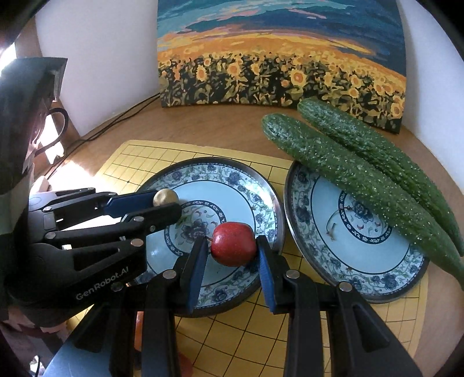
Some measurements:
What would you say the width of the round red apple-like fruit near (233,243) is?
Approximately 0.03 metres.
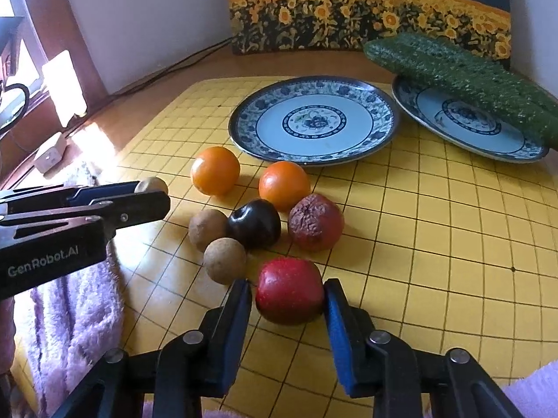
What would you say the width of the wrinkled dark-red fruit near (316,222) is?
Approximately 0.03 metres.
